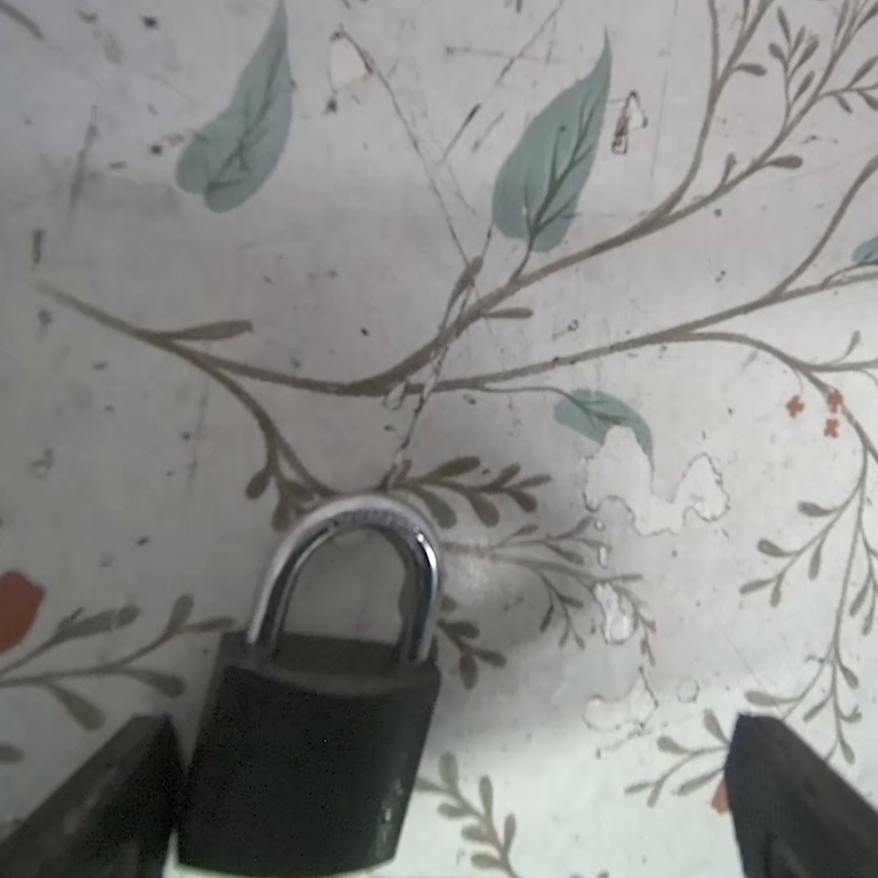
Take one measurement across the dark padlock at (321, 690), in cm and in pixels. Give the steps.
Physical size ≈ 3.1 cm
Endpoints: (216, 663), (430, 718)
Size in pixels = √((430 - 216)² + (718 - 663)²) = 221 px
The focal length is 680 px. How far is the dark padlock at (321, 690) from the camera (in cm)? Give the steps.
Depth = focal length · physical size / size in pixels = 680 · 3.1 / 221 = 9.5 cm
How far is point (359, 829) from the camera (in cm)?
9.4
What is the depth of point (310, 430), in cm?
9.8
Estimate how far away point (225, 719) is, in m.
0.09
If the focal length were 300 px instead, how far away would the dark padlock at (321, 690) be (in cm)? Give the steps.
Depth = focal length · physical size / size in pixels = 300 · 3.1 / 221 = 4.2 cm
